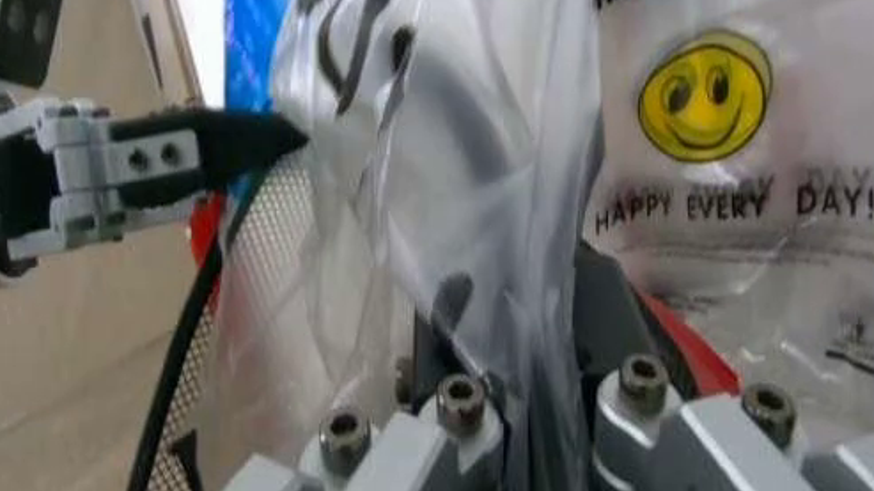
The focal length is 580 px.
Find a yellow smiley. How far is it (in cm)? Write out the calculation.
Position in the image: (704, 98)
Edge pixels: (659, 148), (759, 48)
Apparent span = √((759 − 659)² + (148 − 48)²) = 141 px
Real span ≈ 9.4 cm
Depth = focal length × real span ÷ apparent span = 580 × 9.4 ÷ 141 = 38.7 cm
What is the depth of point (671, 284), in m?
0.461
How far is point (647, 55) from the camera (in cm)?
43.4
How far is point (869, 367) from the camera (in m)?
0.331
